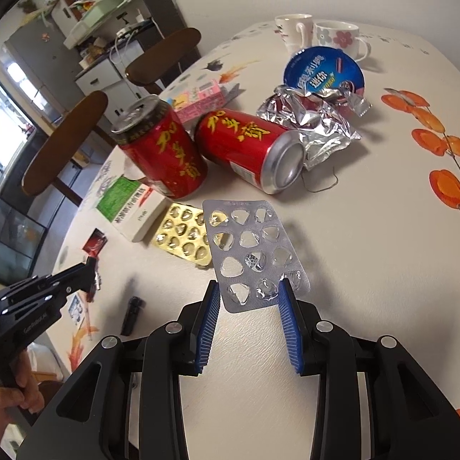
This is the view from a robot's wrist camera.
Query: What's the empty silver blister pack's width? (in m) Answer in JSON.
Result: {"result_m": 0.051}
Query: what is distance between the blue lid located at [322, 72] and the crumpled foil bag located at [313, 118]
(in m) Answer in JSON.
Result: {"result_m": 0.062}
Query: Depth-wise, which is further back, the crumpled foil bag or the empty silver blister pack? Answer in JSON.
Result: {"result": "crumpled foil bag"}
